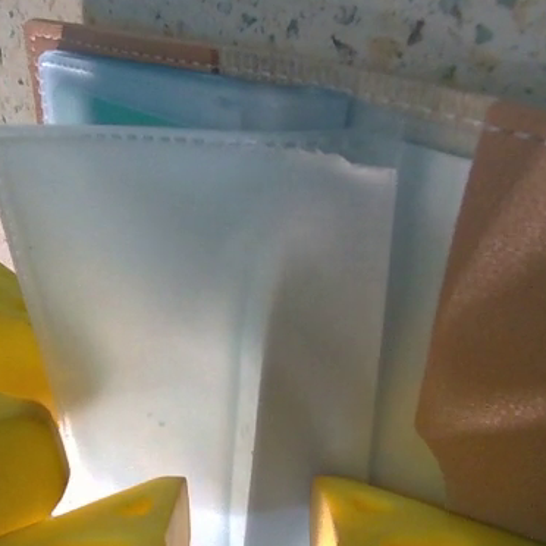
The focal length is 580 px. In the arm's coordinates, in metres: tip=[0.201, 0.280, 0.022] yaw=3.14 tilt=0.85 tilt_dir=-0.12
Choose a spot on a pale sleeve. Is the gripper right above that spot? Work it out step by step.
Pale sleeve: at (210, 316)
Going straight down, the gripper lands at: (250, 505)
Error right in the image ≈ -0.004 m
Error up in the image ≈ 0.034 m
Image right, in the arm's axes = (cos(yaw), sin(yaw)) = (cos(3.14), sin(3.14)) = (-1.000, 0.002)
Image up, in the arm's axes = (-sin(yaw), cos(yaw)) = (-0.002, -1.000)
Move = error right × image right + error up × image up = -0.004 × (-1.000, 0.002) + 0.034 × (-0.002, -1.000) = (0.004, -0.034) m
New position = tip + move = (0.201, 0.280) + (0.004, -0.034) = (0.205, 0.246) m
Length of the move = √(0.004² + (-0.034)²) = 0.034 m
Lined up (within 0.02 m)? 0.034 ≥ 0.02, so no
